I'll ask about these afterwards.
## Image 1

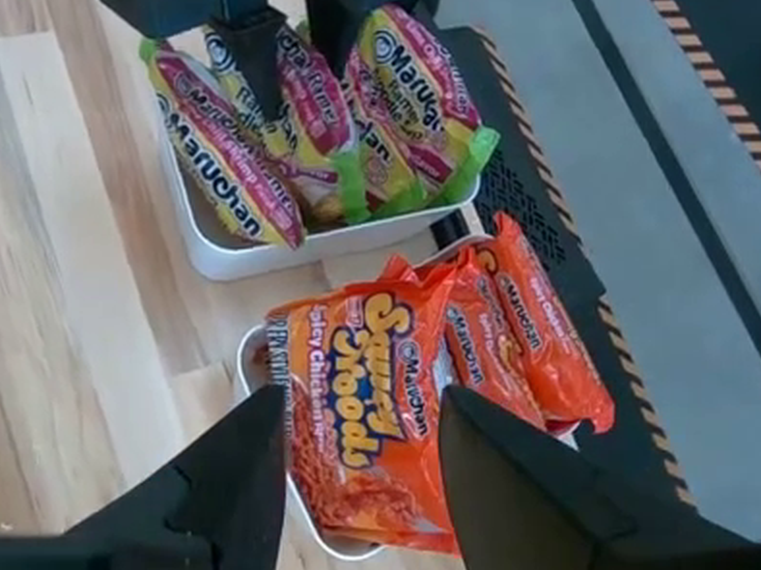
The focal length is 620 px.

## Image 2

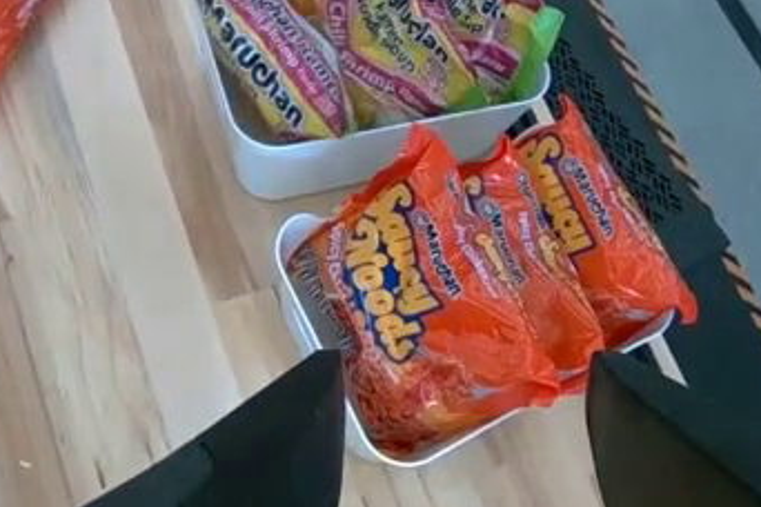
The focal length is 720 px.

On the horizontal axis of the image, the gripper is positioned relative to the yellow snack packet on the left.
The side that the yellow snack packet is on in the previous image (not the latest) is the left.
